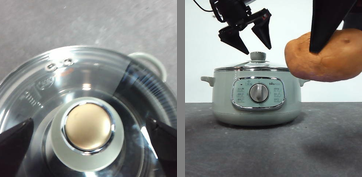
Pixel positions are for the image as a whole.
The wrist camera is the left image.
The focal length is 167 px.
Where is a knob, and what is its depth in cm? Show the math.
Pixel: (87, 127)
Endpoints: (65, 126), (111, 126)
Size in the image = 111 - 65 = 46 px
Actual size ≈ 3.8 cm
Depth = focal length · actual size / size in the image = 167 · 3.8 / 46 = 13.8 cm
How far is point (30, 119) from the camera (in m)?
0.13
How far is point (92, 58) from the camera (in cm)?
23.3
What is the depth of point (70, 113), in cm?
14.4
